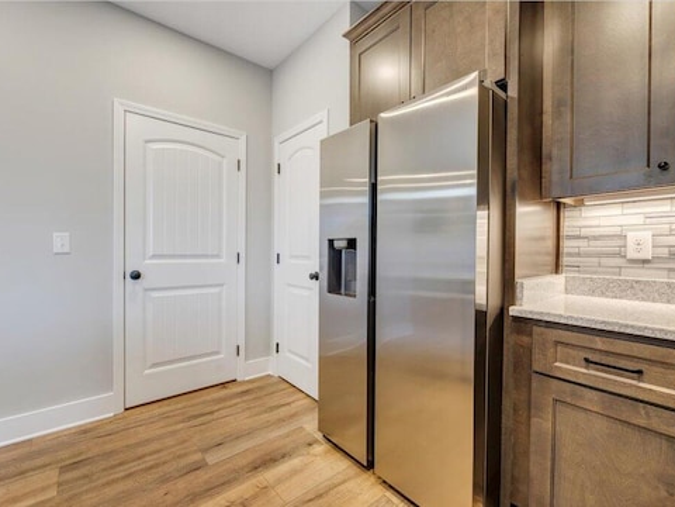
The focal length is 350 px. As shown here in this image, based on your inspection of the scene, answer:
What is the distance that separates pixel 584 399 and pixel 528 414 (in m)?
0.21

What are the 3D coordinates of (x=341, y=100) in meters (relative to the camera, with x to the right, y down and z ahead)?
(0.02, -1.02, 2.33)

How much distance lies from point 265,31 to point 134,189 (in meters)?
1.47

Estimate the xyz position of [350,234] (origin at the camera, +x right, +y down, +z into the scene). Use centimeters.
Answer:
(7, -10, 179)

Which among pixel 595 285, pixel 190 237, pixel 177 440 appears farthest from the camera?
pixel 190 237

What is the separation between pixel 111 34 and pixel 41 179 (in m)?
1.06

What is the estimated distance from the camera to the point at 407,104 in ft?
5.01

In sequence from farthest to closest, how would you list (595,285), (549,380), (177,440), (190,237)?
(190,237) > (177,440) > (595,285) > (549,380)

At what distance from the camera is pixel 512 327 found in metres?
1.36

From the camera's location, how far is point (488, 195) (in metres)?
1.30

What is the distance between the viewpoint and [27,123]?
1.94 meters

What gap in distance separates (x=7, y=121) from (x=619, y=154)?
2.97 metres

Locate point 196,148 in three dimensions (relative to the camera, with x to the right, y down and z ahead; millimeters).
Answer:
(-1066, -788, 2574)

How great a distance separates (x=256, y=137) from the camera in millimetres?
2919

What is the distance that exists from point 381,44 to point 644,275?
1694mm

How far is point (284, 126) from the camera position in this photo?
112 inches

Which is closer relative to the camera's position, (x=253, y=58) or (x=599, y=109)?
(x=599, y=109)

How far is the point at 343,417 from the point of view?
1840mm

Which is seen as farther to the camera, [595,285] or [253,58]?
[253,58]

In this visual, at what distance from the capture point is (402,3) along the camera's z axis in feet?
5.94

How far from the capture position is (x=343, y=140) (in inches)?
71.8

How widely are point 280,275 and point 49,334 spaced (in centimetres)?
156

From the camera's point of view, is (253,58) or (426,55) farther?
(253,58)
